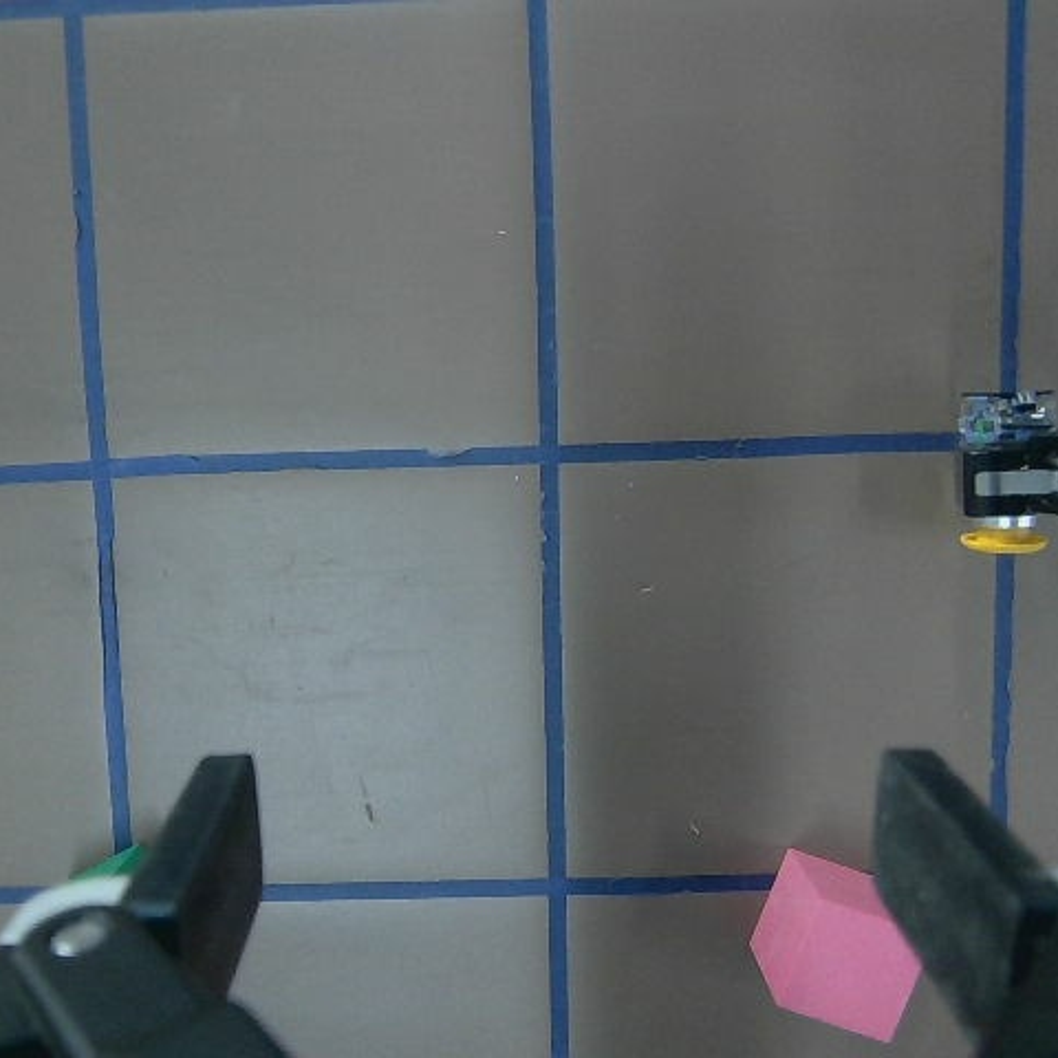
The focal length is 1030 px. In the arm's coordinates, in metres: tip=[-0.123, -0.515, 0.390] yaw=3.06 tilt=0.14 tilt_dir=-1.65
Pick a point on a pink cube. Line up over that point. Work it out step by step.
Pink cube: at (838, 964)
Going straight down, the gripper lands at: (532, 546)
Offset right in the picture ≈ 0.145 m
Offset up in the picture ≈ -0.202 m
Picture right, in the arm's axes = (cos(yaw), sin(yaw)) = (cos(3.06), sin(3.06)) = (-0.997, 0.082)
Picture up, in the arm's axes = (-sin(yaw), cos(yaw)) = (-0.082, -0.997)
Move = offset right × picture right + offset up × picture up = 0.145 × (-0.997, 0.082) + (-0.202) × (-0.082, -0.997) = (-0.128, 0.213) m
New position = tip + move = (-0.123, -0.515) + (-0.128, 0.213) = (-0.251, -0.302) m
Length of the move = √((-0.128)² + 0.213²) = 0.249 m
Lined up before moving (within 0.02 m)? 0.249 ≥ 0.02, so no
